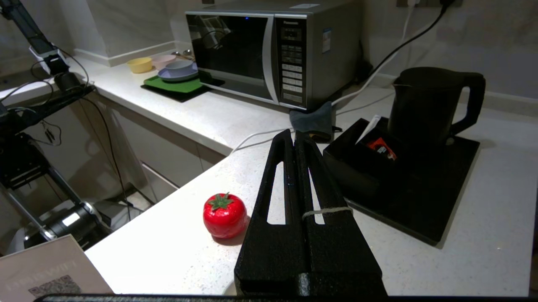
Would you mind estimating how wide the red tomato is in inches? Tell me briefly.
I'd put it at 3 inches.

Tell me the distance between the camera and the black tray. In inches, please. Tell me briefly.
The camera is 19 inches from the black tray.

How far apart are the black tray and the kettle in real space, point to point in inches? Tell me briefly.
roughly 8 inches

